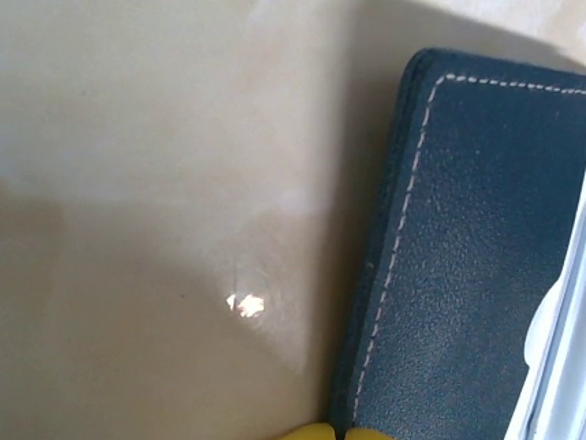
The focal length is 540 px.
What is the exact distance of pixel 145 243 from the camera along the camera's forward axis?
6.3 centimetres

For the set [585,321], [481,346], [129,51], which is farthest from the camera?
[585,321]

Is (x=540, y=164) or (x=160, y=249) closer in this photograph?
(x=160, y=249)

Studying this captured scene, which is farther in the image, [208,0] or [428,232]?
[428,232]

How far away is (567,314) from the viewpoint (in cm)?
12.0

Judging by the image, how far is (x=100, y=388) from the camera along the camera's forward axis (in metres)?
0.064

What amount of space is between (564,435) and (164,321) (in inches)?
4.77

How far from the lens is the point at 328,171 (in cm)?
7.7

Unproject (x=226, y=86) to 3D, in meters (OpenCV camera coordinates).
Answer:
(-0.008, -0.015, 0.065)

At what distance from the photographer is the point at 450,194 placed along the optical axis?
0.082 m

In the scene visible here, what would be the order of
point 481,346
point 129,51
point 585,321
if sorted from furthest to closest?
point 585,321 → point 481,346 → point 129,51

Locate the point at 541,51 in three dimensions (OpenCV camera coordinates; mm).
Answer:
(48, -33, 103)

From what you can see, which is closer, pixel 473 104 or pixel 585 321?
pixel 473 104

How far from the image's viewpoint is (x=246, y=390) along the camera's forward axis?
0.078 metres

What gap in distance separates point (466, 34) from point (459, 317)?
4.8 centimetres

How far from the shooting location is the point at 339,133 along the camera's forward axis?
3.02 inches

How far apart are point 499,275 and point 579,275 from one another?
35mm

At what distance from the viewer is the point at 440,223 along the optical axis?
82 mm

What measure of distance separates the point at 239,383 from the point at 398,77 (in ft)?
0.167

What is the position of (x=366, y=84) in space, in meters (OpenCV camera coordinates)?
(0.011, -0.019, 0.078)

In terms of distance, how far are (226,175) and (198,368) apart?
1.03 inches

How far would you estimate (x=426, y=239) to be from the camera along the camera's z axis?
8.2 centimetres

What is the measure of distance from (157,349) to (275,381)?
21 millimetres
